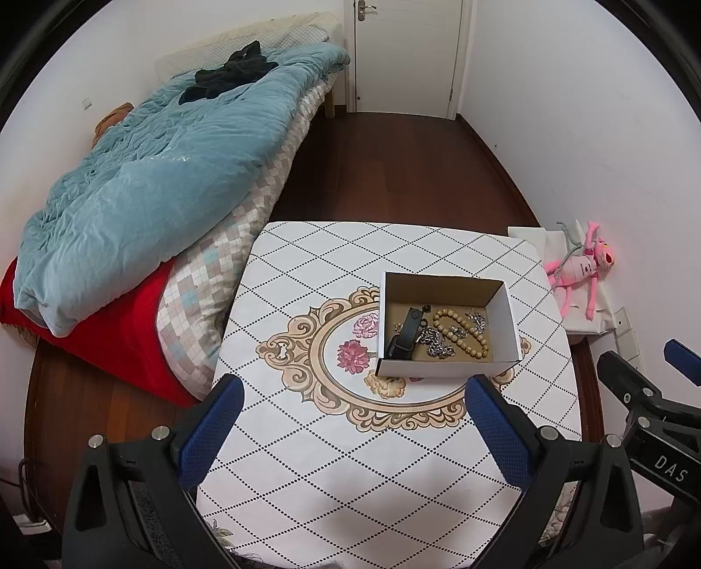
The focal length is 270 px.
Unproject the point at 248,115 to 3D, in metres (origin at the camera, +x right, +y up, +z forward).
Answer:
(-0.252, 0.440, 0.507)

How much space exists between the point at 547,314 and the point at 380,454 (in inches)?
14.27

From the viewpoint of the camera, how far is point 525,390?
1.045ft

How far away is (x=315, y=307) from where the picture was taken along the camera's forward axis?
39.7 centimetres

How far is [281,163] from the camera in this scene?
64.9cm

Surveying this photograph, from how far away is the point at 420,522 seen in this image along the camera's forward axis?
9.26 inches

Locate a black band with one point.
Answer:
(405, 335)

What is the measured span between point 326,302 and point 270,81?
2.950 feet

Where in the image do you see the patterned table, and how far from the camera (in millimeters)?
[333, 473], 275 millimeters

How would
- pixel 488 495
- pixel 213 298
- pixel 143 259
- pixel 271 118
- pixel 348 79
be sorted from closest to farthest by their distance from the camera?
1. pixel 488 495
2. pixel 143 259
3. pixel 213 298
4. pixel 271 118
5. pixel 348 79

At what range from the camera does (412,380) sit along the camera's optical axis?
33.7cm

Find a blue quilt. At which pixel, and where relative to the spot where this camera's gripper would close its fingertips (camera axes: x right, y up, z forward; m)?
[154,175], offset (-0.350, 0.250, 0.213)

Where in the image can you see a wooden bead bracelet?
(465, 335)

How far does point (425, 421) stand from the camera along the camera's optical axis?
30.7 cm

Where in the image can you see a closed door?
[408,53]

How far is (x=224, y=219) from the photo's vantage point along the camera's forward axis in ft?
1.567

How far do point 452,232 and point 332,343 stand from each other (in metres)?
0.308

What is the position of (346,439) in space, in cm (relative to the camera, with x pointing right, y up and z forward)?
(-0.7, -17.4, 29.8)

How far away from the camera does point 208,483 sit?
255mm

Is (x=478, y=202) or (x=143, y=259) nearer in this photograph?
(x=143, y=259)

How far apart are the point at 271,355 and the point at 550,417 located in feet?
1.388

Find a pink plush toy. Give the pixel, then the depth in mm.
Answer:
(578, 267), 649 mm

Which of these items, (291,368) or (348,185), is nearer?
(291,368)
